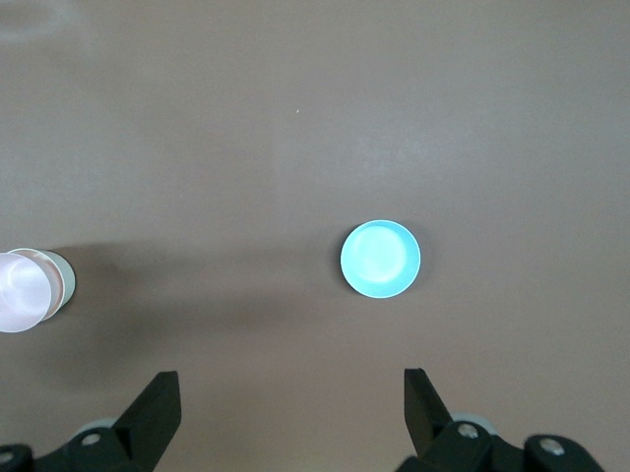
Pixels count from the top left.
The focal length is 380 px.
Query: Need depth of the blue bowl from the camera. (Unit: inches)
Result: 24.1
